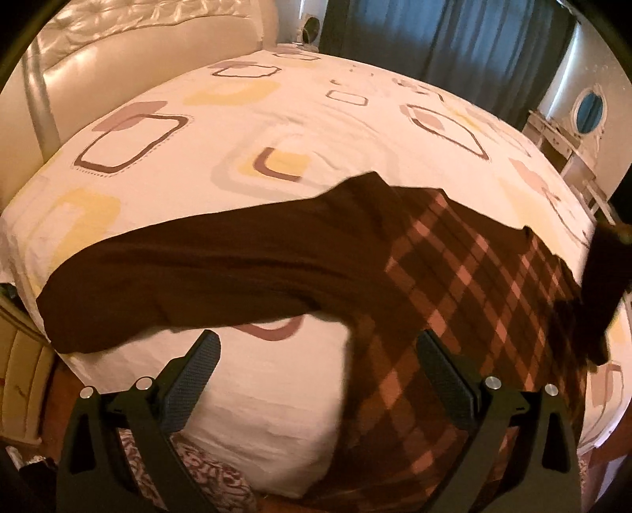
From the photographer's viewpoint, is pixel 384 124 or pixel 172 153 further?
pixel 384 124

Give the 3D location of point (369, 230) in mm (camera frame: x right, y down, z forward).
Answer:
(48, -32, 224)

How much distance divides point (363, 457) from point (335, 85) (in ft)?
2.678

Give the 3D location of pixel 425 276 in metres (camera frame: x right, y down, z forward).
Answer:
(0.100, 0.012, 0.210)

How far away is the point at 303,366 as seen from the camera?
0.160m

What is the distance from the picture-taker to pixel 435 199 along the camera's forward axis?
0.920ft

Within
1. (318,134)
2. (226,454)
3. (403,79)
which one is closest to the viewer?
(226,454)

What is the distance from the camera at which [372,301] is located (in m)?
0.184

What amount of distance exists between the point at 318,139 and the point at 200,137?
197mm

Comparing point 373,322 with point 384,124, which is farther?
point 384,124

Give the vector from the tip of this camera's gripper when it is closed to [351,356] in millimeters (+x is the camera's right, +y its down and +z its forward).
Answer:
(24, 33, 38)

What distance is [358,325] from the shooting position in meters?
0.168

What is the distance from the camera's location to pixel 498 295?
212mm

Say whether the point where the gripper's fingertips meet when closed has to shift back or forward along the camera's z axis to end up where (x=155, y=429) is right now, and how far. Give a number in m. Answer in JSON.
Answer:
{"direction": "back", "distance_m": 0.089}

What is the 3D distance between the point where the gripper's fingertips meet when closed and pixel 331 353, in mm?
49

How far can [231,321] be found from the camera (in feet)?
0.559

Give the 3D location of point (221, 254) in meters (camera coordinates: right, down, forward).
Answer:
(-0.081, -0.008, 0.191)

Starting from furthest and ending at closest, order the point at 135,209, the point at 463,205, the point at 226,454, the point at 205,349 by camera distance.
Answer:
the point at 463,205, the point at 135,209, the point at 226,454, the point at 205,349

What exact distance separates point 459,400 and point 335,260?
0.494ft

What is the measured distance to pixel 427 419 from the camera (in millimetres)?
138

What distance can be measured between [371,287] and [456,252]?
0.400 feet

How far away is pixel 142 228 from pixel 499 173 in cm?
67.6

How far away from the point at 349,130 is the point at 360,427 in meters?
0.433

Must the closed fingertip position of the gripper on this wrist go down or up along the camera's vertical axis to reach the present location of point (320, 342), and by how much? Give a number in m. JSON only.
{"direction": "down", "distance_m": 0.023}

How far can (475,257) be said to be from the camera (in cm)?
23.7

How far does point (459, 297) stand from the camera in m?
0.202

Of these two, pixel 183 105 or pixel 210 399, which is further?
pixel 183 105
